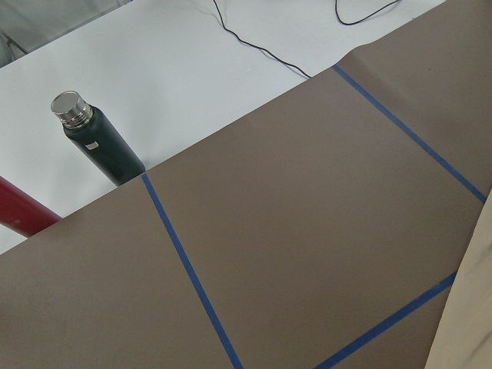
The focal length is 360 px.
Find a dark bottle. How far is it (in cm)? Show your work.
Location: (88, 127)
Edge pixels: (82, 152), (110, 124)
Apparent size = sqrt((110 - 82)^2 + (152 - 124)^2) = 40 px
True size ≈ 6.5 cm
Depth = focal length * true size / apparent size = 360 * 6.5 / 40 = 58.5 cm
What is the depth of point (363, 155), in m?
0.563
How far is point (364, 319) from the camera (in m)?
0.450
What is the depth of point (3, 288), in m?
0.557
